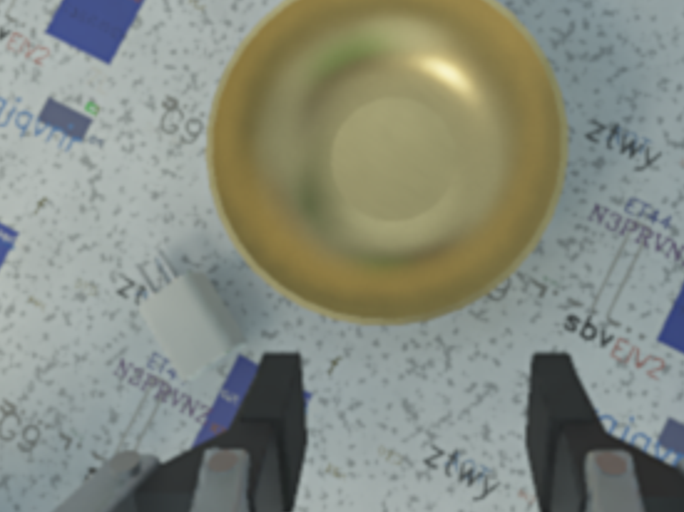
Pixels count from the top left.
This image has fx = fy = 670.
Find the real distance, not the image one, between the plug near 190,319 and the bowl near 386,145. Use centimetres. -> 12.5 cm
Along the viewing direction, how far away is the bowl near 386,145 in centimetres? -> 33.3 cm
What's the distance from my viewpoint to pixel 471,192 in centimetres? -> 32.4 cm
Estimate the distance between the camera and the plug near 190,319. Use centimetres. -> 32.4 cm
